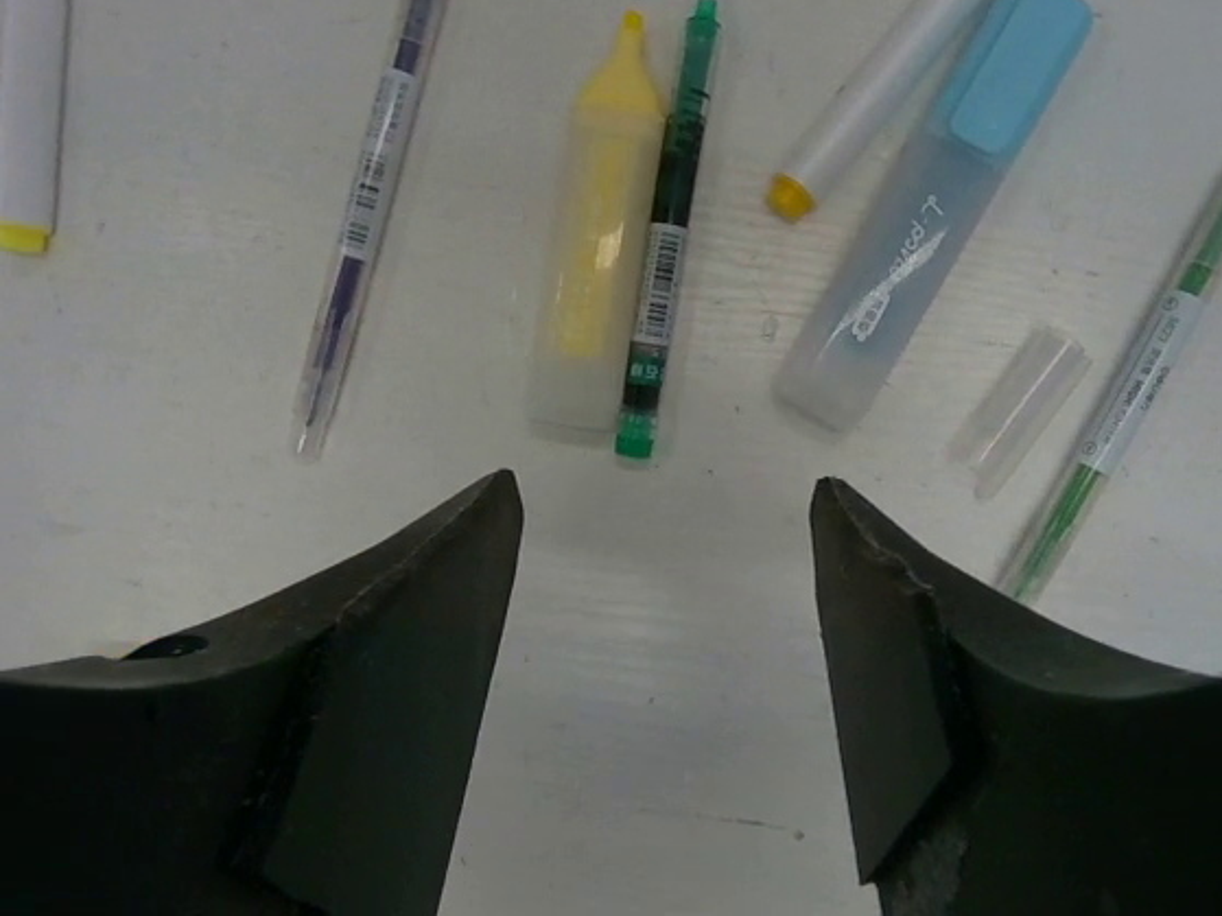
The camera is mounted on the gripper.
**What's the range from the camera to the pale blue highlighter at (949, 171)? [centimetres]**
approximately 20.2 centimetres

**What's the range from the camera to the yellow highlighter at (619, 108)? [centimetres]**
approximately 20.7 centimetres

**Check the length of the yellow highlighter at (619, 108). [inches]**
approximately 4.1 inches

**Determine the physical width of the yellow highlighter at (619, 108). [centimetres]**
approximately 2.2 centimetres

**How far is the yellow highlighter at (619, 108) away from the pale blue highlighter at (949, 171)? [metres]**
approximately 0.081 metres

